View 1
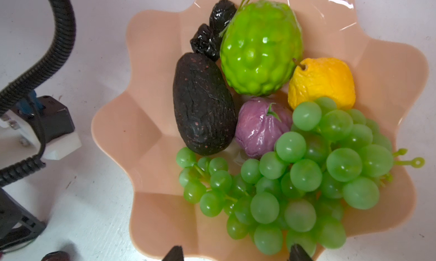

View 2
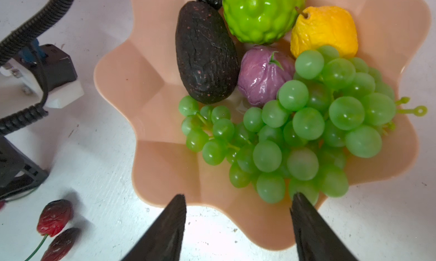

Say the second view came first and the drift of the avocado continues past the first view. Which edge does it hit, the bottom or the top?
the bottom

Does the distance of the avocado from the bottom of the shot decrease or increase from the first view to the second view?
increase

